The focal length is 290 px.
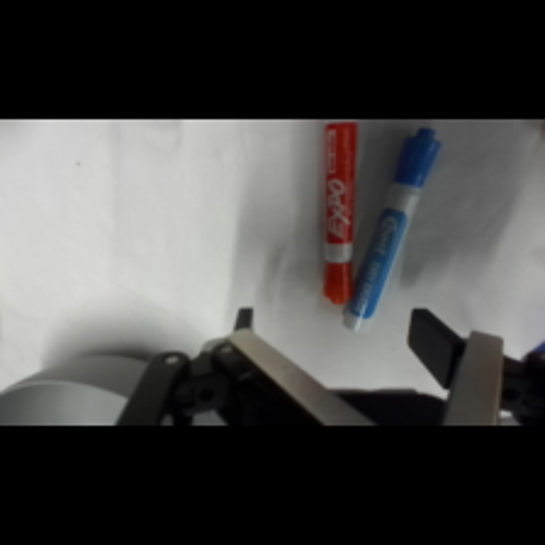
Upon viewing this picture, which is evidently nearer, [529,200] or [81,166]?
[529,200]

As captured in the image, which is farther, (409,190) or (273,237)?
(273,237)

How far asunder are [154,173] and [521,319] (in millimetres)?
257

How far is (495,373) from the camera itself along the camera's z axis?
87mm

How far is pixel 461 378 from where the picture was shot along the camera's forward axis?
8.4 cm

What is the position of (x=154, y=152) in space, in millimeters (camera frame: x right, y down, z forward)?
(-74, -78, 183)

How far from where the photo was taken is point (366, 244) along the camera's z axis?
18.8 cm

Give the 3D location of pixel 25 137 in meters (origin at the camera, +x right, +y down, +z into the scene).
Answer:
(-0.159, -0.089, 0.189)

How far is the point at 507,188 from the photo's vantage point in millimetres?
170

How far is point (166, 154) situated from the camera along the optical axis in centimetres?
18.3

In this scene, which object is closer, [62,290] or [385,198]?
[385,198]

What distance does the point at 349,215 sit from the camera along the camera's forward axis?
0.564ft

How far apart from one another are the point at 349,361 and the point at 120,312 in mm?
175

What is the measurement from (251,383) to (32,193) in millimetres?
211

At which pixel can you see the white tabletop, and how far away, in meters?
(135,232), 0.201 meters

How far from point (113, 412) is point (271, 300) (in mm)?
174

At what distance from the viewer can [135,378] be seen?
19.2 cm

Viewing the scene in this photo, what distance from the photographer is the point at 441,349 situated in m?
0.117
